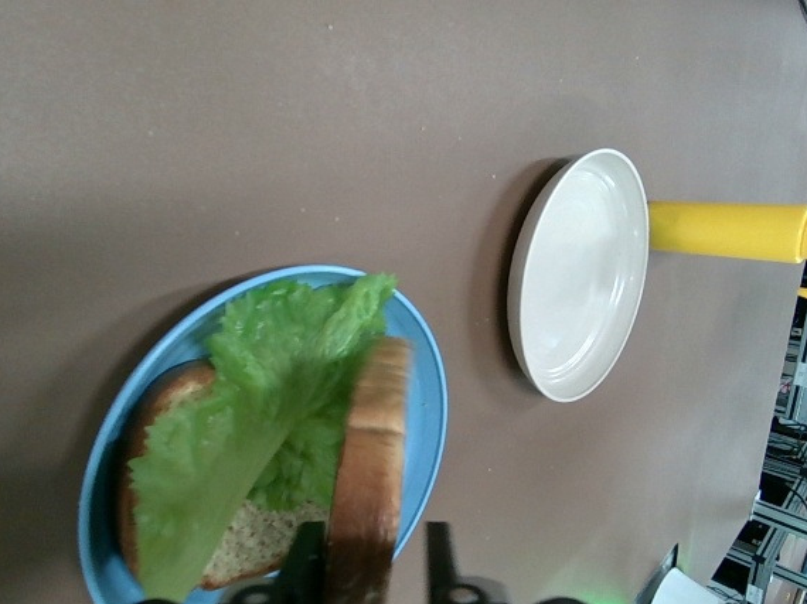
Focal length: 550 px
Q: fingertip offset to the top bread slice at 371,467 in gripper frame? [m] Number only. Positive means right and up and forward.
=> [0.00, 0.03, 0.00]
